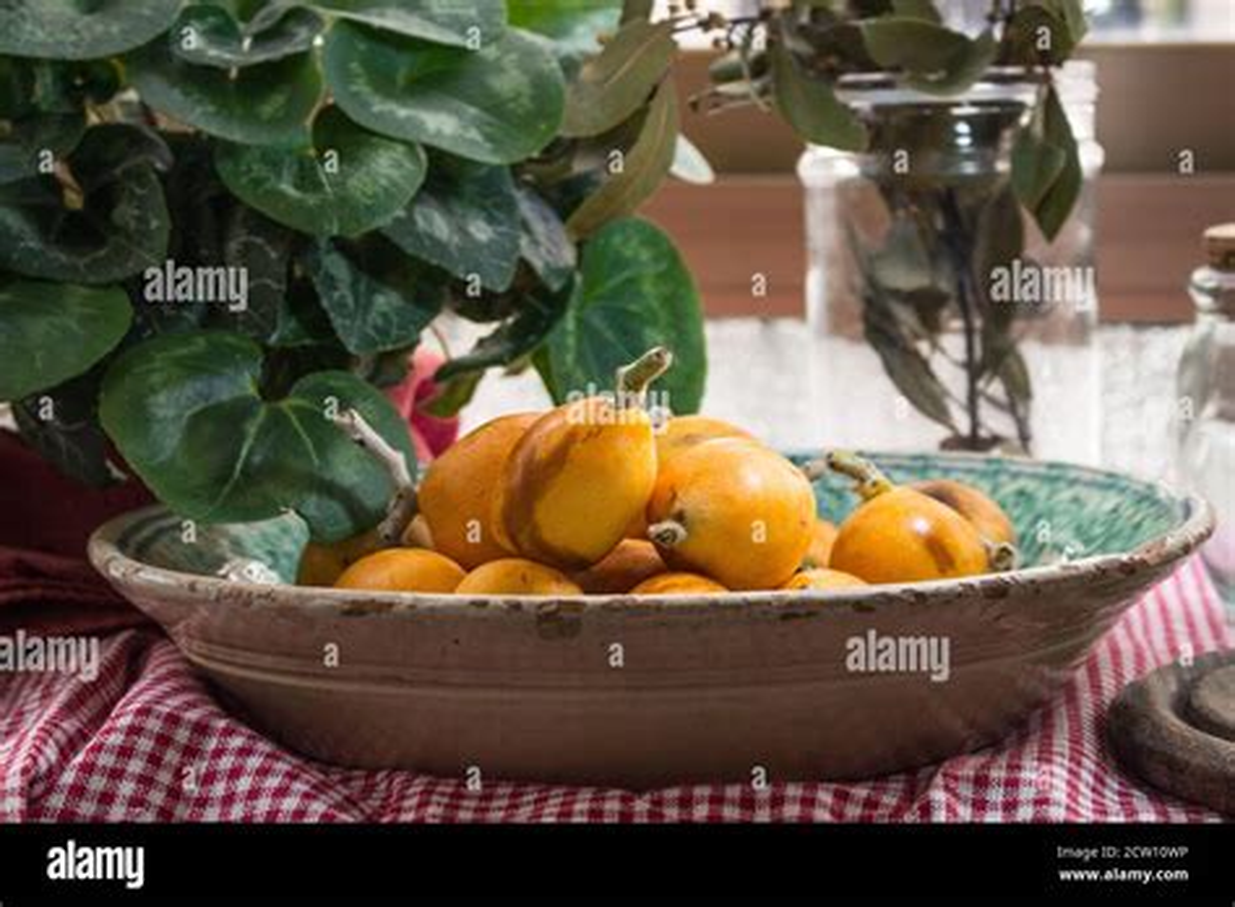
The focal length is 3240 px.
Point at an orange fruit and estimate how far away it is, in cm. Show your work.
Position in the image: (733, 514)
Edge pixels: (655, 491), (809, 535)
Size in the image = sqrt((809 - 655)**2 + (535 - 491)**2) = 160 px
Actual size ~ 4.4 cm
Distance from the camera = focal length * actual size / size in the image = 3240 * 4.4 / 160 = 89.1 cm
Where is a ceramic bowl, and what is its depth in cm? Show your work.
Position in the image: (663, 650)
Edge pixels: (201, 665), (1202, 540)
Size in the image = sqrt((1202 - 201)**2 + (665 - 540)**2) = 1009 px
Actual size ~ 27.5 cm
Distance from the camera = focal length * actual size / size in the image = 3240 * 27.5 / 1009 = 88.3 cm
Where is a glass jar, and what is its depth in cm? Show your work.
Position in the image: (949, 277)
Edge pixels: (928, 95), (970, 449)
Size in the image = sqrt((970 - 928)**2 + (449 - 95)**2) = 356 px
Actual size ~ 13.4 cm
Distance from the camera = focal length * actual size / size in the image = 3240 * 13.4 / 356 = 122.0 cm
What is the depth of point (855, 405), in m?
1.234
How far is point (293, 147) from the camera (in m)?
1.005
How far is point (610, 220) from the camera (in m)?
1.136
